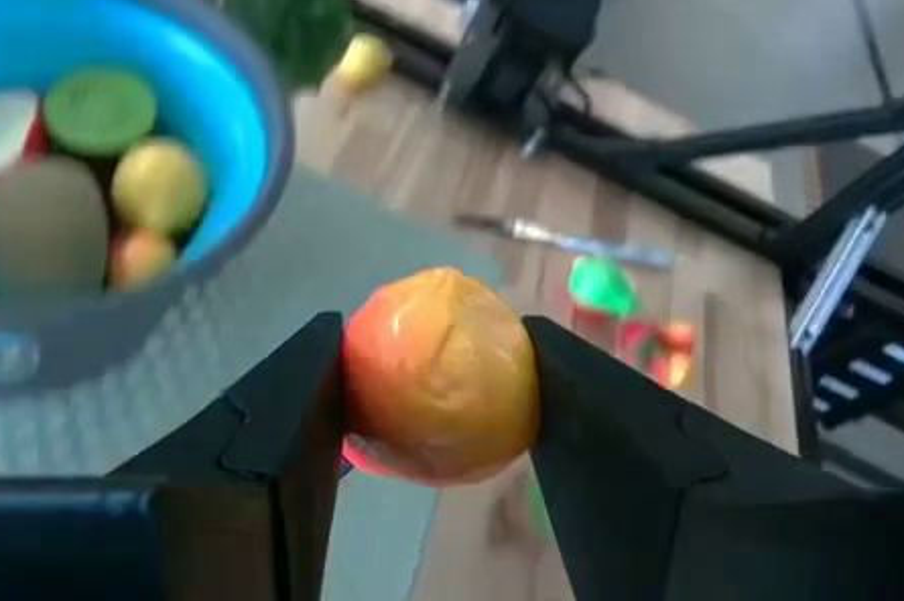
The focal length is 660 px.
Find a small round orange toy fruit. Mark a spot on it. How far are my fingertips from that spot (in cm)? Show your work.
Where the fingertips would meet: at (430, 356), depth ≈ 11.0 cm
Small round orange toy fruit: at (439, 370), depth ≈ 8.8 cm
Forward = object depth − fingertip depth = 8.8 − 11.0 = -2.2 cm
Right of the fingertips ≈ -0.1 cm
Down from the fingertips ≈ -0.2 cm
Straight-line distance = √(forward² + right² + down²) = √((-2.2)² + (-0.1)² + (-0.2)²) = 2.2 cm
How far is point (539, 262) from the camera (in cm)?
60.8
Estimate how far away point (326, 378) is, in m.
0.083
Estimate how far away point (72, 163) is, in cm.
27.7
